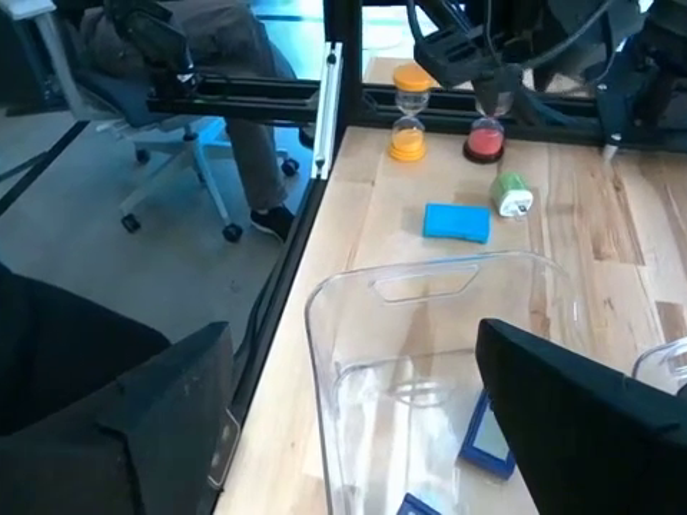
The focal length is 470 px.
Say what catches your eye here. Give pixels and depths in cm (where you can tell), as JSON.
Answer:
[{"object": "orange cylinder", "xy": [408, 118], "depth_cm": 53.6}, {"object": "office chair", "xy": [189, 129]}]

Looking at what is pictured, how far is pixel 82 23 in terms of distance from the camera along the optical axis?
1256 mm

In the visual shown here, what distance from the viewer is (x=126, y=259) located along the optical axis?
159.2 centimetres

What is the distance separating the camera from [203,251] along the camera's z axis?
5.265 ft

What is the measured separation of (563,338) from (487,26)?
259 mm

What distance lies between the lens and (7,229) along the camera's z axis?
5.621ft

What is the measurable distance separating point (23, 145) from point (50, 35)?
107.0 cm

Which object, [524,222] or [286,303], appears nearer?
[286,303]

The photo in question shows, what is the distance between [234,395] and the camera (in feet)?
1.184

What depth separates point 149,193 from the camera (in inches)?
68.26

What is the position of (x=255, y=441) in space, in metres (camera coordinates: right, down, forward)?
(-0.066, 0.137, 0.341)

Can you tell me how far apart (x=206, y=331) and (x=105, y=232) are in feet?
5.928

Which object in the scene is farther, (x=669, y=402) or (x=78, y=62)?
(x=78, y=62)

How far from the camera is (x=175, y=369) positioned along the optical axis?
3.02 inches

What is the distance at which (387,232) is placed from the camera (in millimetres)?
478

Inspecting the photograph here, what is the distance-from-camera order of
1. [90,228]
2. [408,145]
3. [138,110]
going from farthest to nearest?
[90,228] → [138,110] → [408,145]

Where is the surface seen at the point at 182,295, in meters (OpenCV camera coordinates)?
(-0.523, 0.123, 1.480)

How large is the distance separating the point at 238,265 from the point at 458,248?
1.191 m
